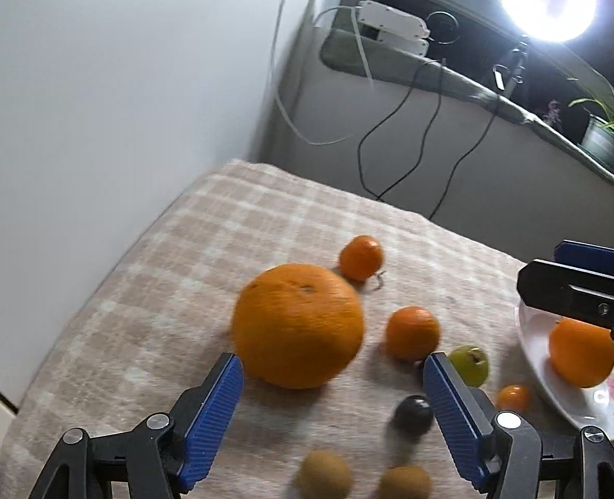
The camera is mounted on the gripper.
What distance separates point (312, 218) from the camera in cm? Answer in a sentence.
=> I'd estimate 31 centimetres.
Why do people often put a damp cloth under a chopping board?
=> It keeps the board from sliding around while they cut.
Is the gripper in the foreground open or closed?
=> It is open.
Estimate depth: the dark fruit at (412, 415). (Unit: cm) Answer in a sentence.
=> It's 15 centimetres away.
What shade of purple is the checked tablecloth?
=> The checked tablecloth isn't purple; it is beige and white.
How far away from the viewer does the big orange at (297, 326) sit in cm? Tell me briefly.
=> Around 15 centimetres.
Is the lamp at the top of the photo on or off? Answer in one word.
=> On
